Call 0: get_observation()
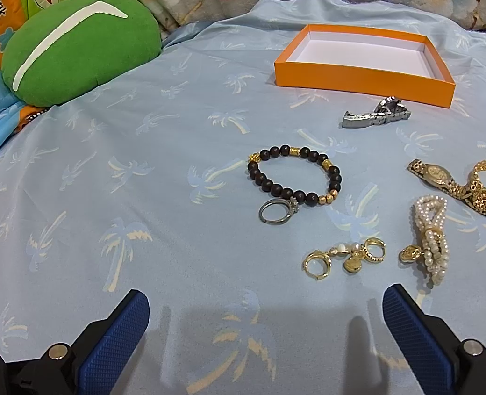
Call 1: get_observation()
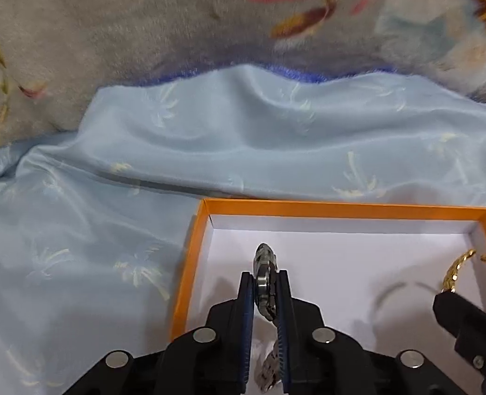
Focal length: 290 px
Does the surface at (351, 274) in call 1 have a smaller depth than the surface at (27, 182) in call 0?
Yes.

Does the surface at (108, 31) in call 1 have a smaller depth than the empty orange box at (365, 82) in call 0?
Yes.

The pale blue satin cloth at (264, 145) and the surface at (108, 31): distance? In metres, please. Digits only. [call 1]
0.163

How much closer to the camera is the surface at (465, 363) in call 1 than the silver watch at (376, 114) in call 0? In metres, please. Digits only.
0.117

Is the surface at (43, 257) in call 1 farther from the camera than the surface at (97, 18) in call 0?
No.

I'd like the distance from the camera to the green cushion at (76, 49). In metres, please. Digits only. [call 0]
0.431

